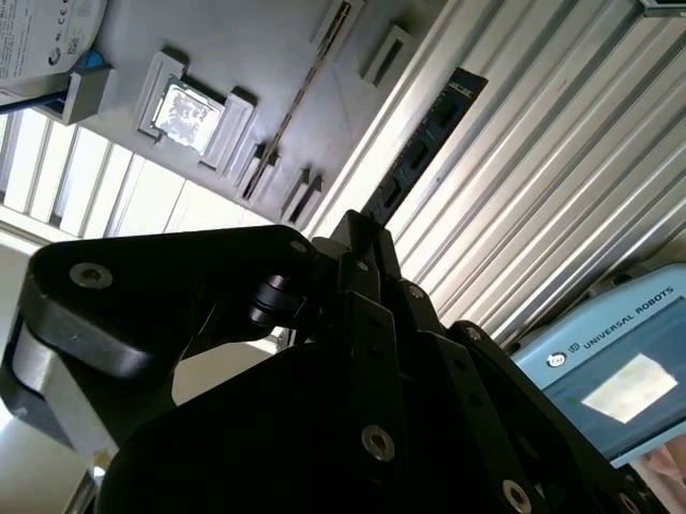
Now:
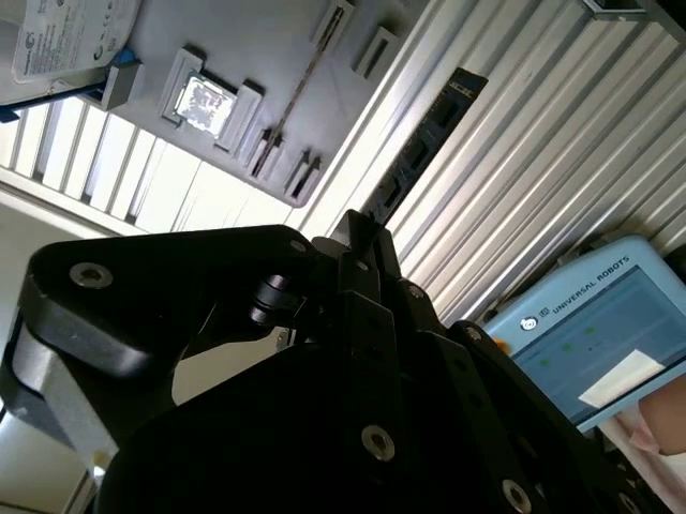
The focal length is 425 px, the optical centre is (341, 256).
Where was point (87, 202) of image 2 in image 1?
[56, 226]
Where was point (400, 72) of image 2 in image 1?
[414, 79]
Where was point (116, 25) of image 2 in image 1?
[76, 22]
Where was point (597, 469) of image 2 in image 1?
on the gripper
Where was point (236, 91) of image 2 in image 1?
[224, 101]
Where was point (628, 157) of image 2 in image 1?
[673, 175]
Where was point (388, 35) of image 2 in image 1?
[404, 36]
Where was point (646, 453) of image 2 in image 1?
[665, 477]
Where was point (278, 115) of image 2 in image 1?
[273, 128]
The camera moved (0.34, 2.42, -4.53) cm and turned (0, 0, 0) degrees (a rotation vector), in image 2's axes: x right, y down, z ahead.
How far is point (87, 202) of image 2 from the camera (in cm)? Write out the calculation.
Match in image 1: (56, 226)
Lens distortion: small
With the camera's turn undone = (56, 226) rotated by (0, 0, 0) degrees = (56, 226)
Disparity in x = 56 - 87 = -31 px
Pixels from centre = 56 - 341 = -285 px
Depth = (focal length * move right - pixels from centre * move ahead) / disparity = (425 * 0.34 - (-285) * (-4.53)) / (-31) = (144.5 - 1291.05) / (-31) = -1146.55 / (-31) = 37.0 cm
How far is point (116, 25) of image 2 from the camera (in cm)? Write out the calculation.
Match in image 1: (76, 22)
Lens distortion: small
With the camera's turn undone = (76, 22) rotated by (0, 0, 0) degrees = (76, 22)
Disparity in x = 76 - 116 = -40 px
Pixels from centre = 76 - 341 = -265 px
Depth = (focal length * move right - pixels from centre * move ahead) / disparity = (425 * 0.34 - (-265) * (-4.53)) / (-40) = (144.5 - 1200.45) / (-40) = -1055.95 / (-40) = 26.4 cm
